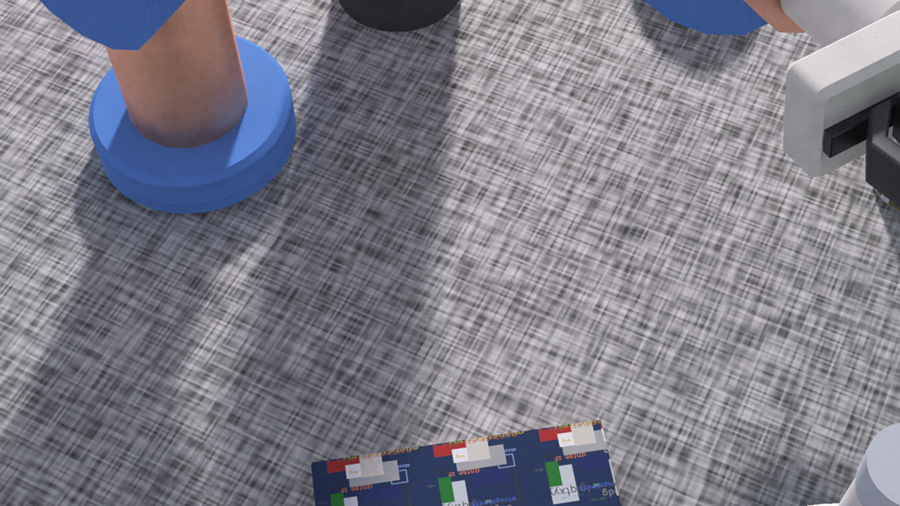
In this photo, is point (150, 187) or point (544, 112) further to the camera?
point (544, 112)

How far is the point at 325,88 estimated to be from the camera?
0.920 metres

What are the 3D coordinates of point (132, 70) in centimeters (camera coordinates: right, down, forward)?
(-18.1, -10.4, 79.8)

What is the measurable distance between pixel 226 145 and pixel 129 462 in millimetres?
201

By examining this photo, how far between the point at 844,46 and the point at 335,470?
33.7 centimetres

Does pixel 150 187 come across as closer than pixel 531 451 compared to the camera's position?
No

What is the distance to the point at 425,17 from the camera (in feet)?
3.084

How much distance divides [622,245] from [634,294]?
0.035 meters

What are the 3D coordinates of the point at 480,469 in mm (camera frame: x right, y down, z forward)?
(16, 114, 735)

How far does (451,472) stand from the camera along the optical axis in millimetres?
735

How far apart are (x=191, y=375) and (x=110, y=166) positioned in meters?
0.145

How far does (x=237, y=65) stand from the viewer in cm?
83.6

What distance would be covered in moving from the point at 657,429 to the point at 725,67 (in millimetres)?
272

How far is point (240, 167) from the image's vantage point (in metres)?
0.844

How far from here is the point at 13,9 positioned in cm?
96.8

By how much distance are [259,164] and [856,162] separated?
0.371m

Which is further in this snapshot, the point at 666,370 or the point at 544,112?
the point at 544,112

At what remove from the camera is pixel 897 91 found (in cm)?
60.3

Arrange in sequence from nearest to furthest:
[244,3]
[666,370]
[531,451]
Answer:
[531,451], [666,370], [244,3]

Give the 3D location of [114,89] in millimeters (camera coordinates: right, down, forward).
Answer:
(-211, -103, 878)

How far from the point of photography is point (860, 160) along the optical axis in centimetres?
87.4

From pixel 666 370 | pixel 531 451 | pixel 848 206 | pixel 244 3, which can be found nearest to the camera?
pixel 531 451

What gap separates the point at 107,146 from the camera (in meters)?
0.853
